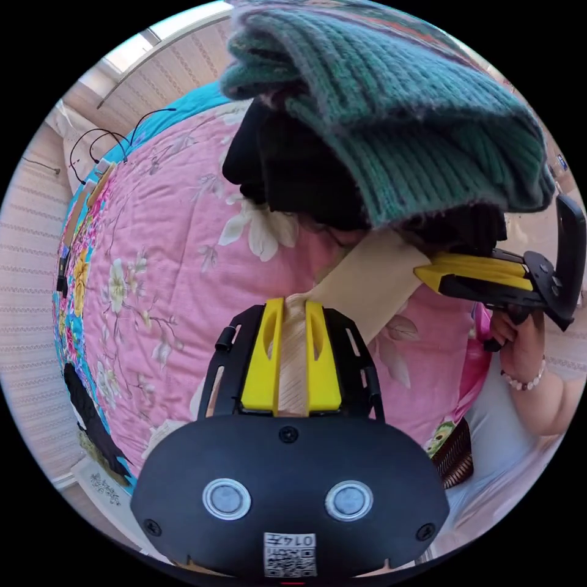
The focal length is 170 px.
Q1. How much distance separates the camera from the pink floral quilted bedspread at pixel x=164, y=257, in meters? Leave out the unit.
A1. 0.219

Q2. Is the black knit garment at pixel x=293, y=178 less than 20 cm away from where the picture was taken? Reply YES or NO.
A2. YES

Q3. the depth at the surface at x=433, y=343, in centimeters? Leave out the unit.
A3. 16.4

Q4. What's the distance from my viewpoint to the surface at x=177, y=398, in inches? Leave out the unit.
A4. 8.3

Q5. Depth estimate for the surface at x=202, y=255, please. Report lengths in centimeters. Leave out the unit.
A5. 20.8

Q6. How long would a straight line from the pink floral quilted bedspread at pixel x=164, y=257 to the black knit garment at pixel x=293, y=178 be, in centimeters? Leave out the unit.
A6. 23.9

